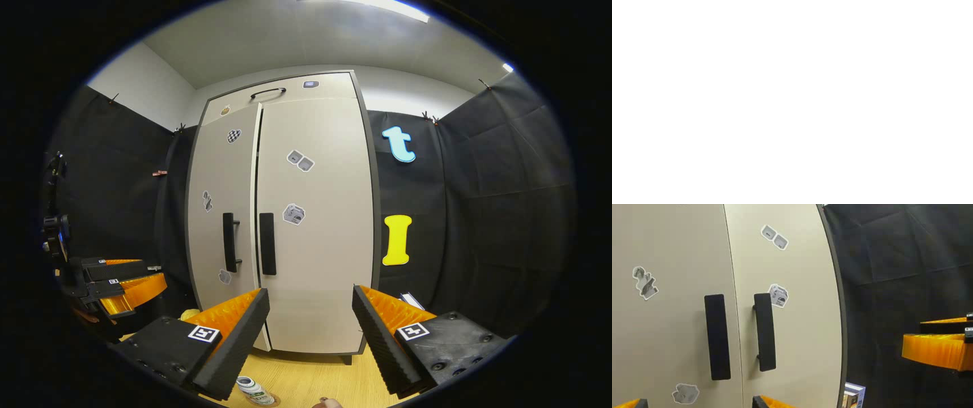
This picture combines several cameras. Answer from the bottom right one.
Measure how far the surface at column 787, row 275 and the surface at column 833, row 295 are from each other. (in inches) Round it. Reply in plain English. Measured point to point, the surface at column 787, row 275 and the surface at column 833, row 295 are 5 in apart.
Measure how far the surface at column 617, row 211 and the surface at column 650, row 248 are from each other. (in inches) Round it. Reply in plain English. Measured point to point, the surface at column 617, row 211 and the surface at column 650, row 248 are 5 in apart.
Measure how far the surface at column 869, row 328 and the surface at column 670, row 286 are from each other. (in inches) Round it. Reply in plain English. Measured point to point, the surface at column 869, row 328 and the surface at column 670, row 286 are 43 in apart.
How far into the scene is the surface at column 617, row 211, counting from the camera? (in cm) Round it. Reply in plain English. Measured from the camera, the surface at column 617, row 211 is 29 cm away.
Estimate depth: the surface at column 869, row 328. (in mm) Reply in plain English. The camera sees the surface at column 869, row 328 at a depth of 1191 mm.
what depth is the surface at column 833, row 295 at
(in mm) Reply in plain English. From the lens, the surface at column 833, row 295 is about 482 mm away.
